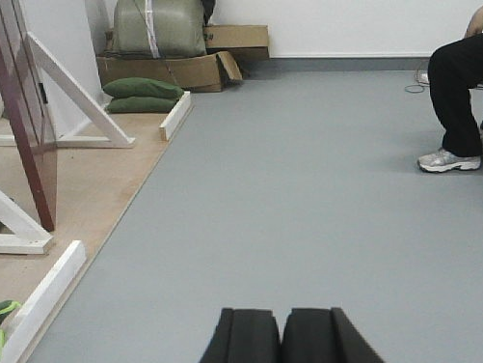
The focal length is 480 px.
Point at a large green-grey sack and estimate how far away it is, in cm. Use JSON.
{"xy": [173, 21], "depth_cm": 319.5}
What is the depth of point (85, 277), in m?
1.590
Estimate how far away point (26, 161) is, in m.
1.662
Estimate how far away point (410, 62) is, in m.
3.776
